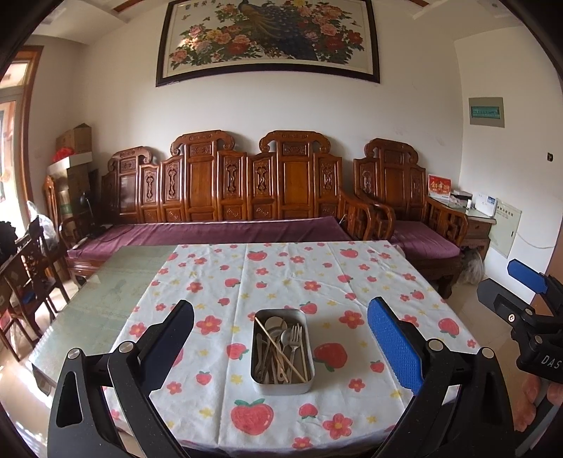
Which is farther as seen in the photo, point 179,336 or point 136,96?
point 136,96

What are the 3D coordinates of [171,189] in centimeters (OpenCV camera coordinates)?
(-85.5, -39.4, 149.7)

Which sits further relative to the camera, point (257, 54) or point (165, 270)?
point (257, 54)

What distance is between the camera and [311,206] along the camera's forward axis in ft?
5.12

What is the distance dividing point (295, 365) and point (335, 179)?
54.15 inches

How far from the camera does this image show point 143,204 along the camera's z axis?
4.935 ft

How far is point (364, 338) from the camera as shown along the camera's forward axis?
1.571 feet

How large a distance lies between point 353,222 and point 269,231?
0.53m

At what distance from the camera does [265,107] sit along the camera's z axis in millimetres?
1383

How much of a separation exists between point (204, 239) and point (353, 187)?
1142 mm

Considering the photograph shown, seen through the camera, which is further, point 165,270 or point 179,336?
point 165,270

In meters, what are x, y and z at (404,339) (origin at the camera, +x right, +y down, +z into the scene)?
(0.051, 0.041, 0.072)

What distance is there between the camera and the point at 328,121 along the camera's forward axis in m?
1.43

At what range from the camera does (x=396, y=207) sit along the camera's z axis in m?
1.57

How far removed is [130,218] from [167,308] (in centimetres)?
139.0

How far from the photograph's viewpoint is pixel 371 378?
36.8 centimetres

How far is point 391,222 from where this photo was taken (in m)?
1.03

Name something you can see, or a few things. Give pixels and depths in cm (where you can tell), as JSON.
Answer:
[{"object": "carved wooden sofa", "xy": [246, 197], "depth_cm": 152.8}, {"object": "metal tin", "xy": [282, 382]}, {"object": "fork", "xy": [295, 338], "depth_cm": 47.7}]
